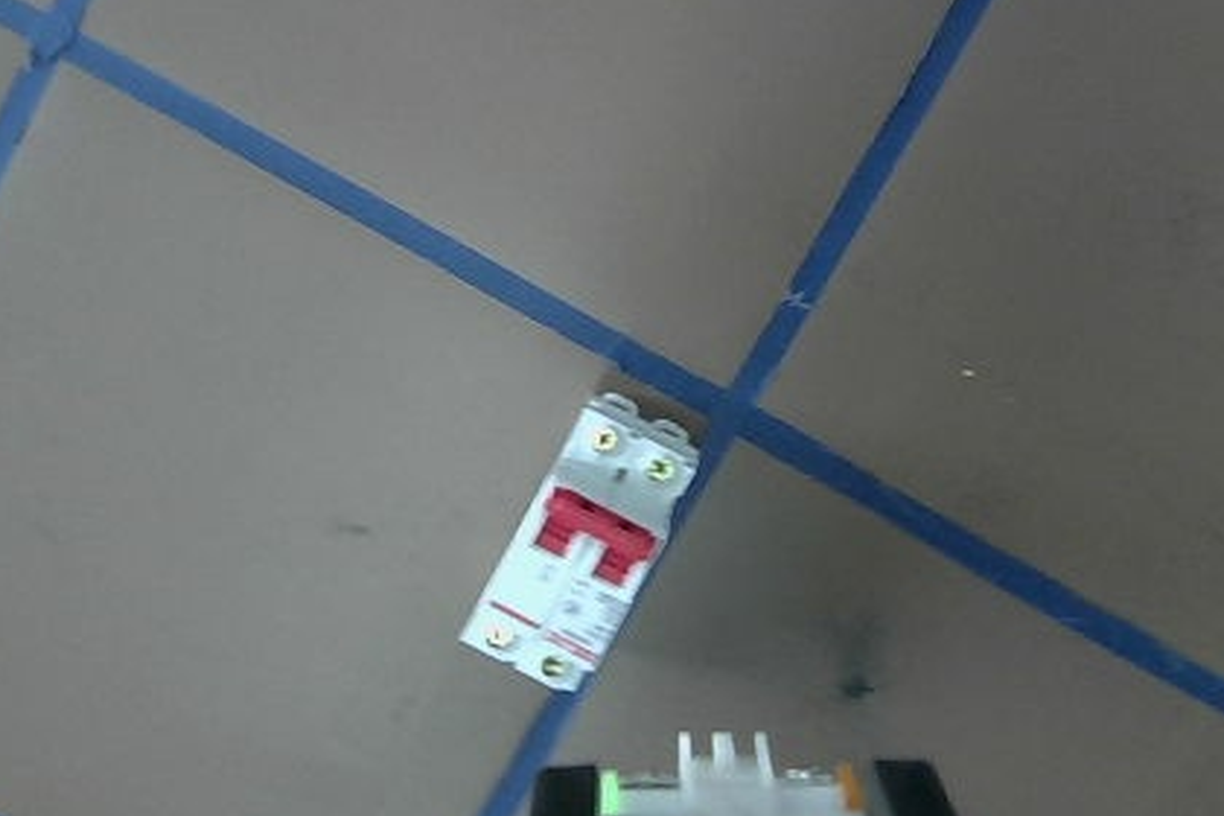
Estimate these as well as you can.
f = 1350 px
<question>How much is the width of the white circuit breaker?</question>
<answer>about 36 mm</answer>
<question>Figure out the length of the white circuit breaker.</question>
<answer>about 81 mm</answer>
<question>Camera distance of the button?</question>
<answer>about 148 mm</answer>
